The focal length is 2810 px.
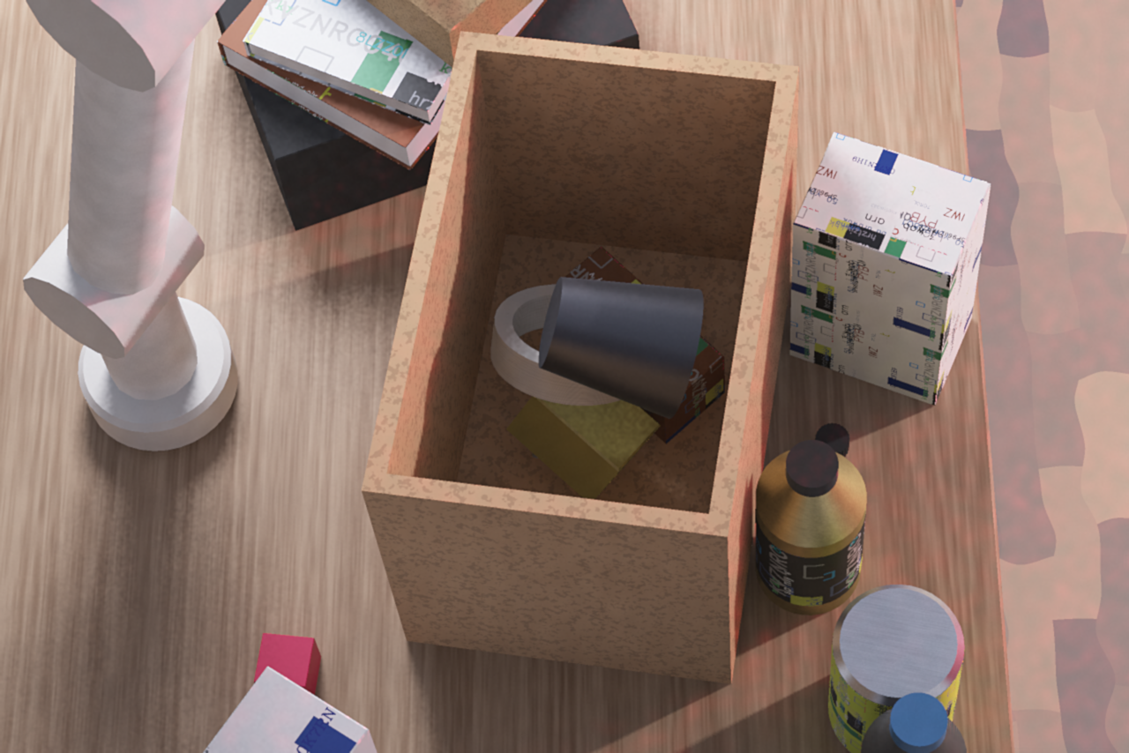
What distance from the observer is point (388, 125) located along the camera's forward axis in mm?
1750

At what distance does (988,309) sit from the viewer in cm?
250.2

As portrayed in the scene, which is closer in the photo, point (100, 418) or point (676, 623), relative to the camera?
point (676, 623)

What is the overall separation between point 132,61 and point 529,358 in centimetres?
44.2

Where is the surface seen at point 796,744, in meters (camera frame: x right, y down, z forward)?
(0.138, 0.219, 1.674)

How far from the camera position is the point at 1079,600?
2372 millimetres

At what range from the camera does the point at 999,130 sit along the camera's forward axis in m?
2.59

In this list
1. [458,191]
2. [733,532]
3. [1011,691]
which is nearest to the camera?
[733,532]

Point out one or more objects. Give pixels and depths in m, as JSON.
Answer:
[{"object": "cap", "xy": [834, 437], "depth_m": 1.751}, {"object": "cup", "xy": [624, 339], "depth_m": 1.602}]

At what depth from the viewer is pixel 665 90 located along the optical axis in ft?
5.43

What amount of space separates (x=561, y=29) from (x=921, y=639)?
1.571 ft

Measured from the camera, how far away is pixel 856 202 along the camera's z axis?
64.84 inches

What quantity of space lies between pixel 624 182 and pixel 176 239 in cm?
28.8

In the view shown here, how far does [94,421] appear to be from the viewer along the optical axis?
5.910 ft

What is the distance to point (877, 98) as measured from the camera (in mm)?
1876

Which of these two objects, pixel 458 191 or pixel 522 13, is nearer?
pixel 458 191

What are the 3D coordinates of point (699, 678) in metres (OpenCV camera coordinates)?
(0.082, 0.182, 1.695)

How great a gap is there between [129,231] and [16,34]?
45.4 centimetres
